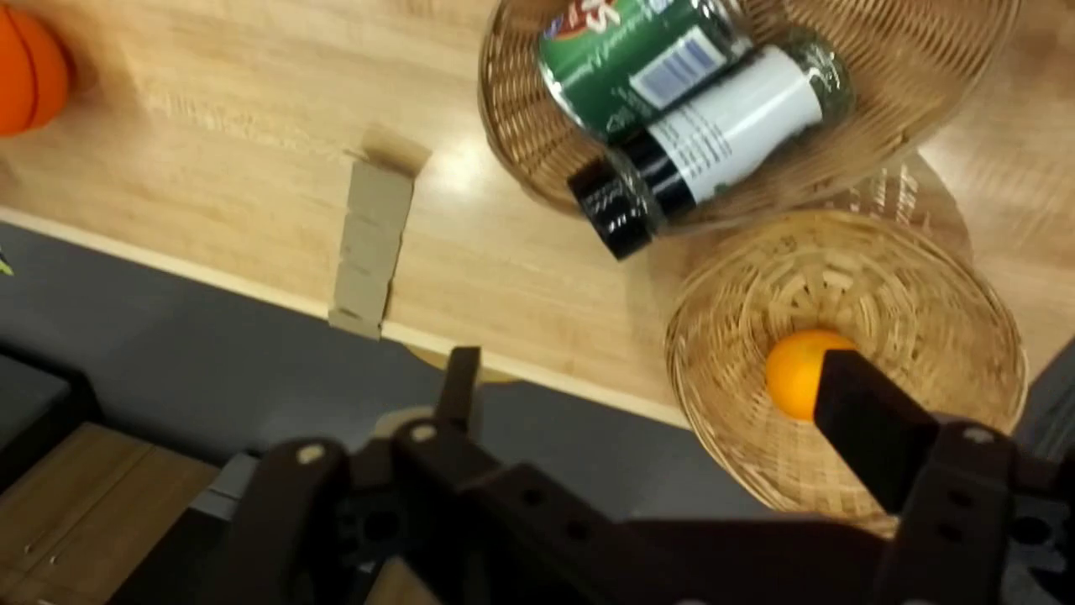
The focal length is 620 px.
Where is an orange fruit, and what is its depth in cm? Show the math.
Pixel: (796, 355)
Edge pixels: (778, 408), (824, 329)
Apparent size = √((824 - 778)² + (408 - 329)²) = 91 px
Actual size ≈ 5.3 cm
Depth = focal length × actual size / apparent size = 620 × 5.3 / 91 = 36.1 cm
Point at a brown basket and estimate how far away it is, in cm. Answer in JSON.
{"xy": [916, 47], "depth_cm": 26.9}
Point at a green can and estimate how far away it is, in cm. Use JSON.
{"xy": [632, 53], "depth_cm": 25.4}
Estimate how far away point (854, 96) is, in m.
0.271
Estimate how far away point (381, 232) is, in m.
0.436
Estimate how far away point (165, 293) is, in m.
2.103
